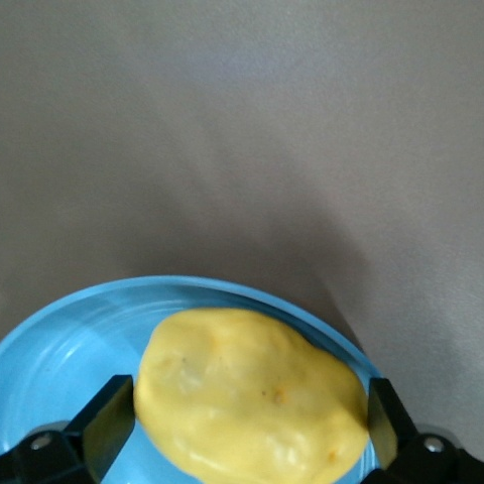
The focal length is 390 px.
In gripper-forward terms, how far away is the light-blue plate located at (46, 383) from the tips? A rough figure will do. 9 millimetres
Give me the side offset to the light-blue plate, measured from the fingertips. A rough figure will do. 94 millimetres to the left
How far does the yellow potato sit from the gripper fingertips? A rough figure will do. 40 millimetres
